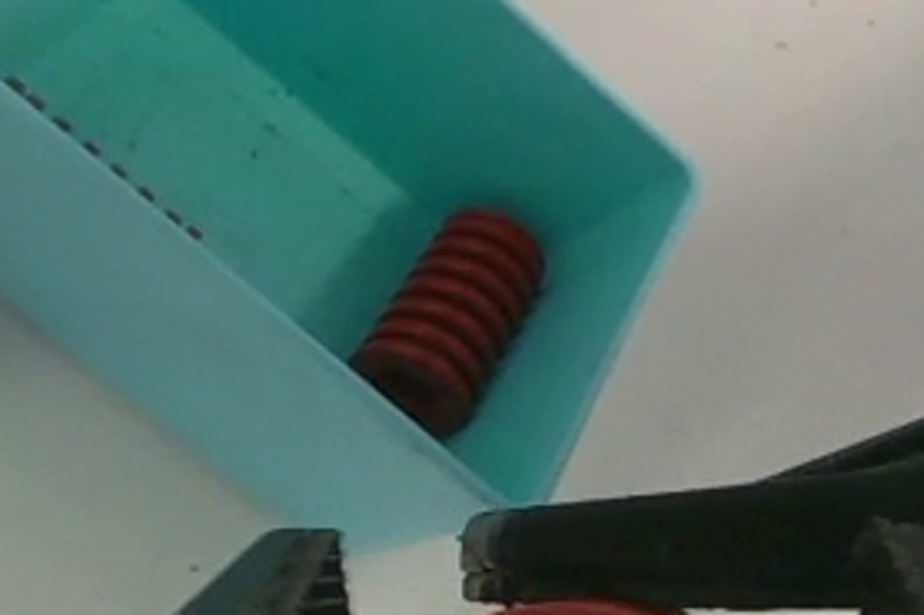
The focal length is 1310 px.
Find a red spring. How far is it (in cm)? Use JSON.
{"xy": [437, 347], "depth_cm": 29.4}
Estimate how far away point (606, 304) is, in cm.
29.3
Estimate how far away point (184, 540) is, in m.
0.271
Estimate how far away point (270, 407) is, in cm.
24.7
